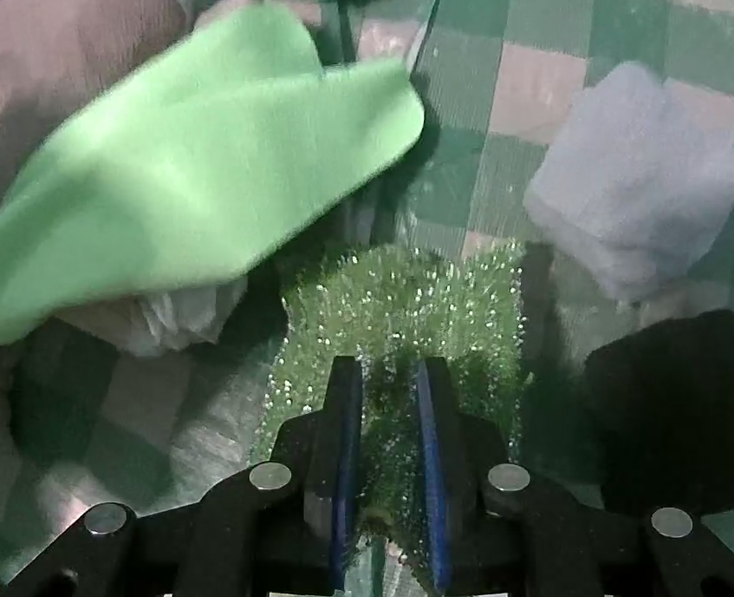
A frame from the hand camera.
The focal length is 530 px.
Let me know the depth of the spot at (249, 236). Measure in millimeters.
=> 132 millimeters.
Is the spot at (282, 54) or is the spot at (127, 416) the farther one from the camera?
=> The spot at (127, 416).
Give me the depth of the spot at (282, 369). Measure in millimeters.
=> 147 millimeters.
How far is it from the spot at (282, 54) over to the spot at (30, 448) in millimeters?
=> 175 millimeters.
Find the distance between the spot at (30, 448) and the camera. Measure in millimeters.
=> 177 millimeters.
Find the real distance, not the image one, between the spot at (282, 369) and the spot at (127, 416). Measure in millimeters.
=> 71 millimeters.
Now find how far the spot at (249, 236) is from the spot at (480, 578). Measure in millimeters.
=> 96 millimeters.
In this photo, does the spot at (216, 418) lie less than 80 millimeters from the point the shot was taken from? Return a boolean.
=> False
